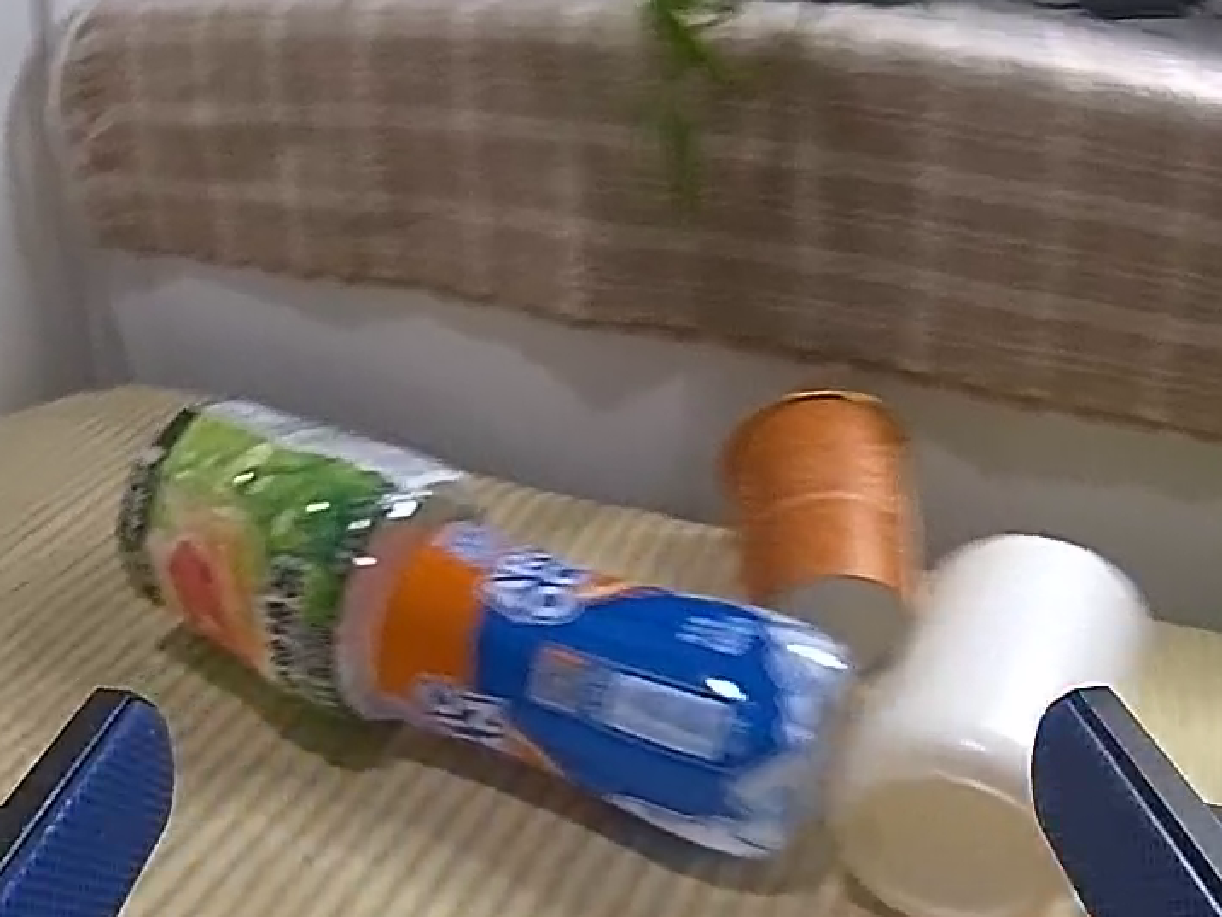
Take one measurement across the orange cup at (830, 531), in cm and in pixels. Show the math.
Physical span ≈ 6.0 cm
Edge pixels: (740, 546), (915, 518)
Span in the image = √((915 − 740)² + (546 − 518)²) = 177 px
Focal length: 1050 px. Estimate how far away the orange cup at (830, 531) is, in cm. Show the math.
Distance from the camera = focal length × physical span ÷ span in the image = 1050 × 6.0 ÷ 177 = 35.6 cm
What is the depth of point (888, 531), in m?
0.332
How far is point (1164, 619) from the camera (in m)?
0.407
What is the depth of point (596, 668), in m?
0.267
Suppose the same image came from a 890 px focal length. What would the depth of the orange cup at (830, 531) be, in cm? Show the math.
Distance from the camera = focal length × physical span ÷ span in the image = 890 × 6.0 ÷ 177 = 30.2 cm
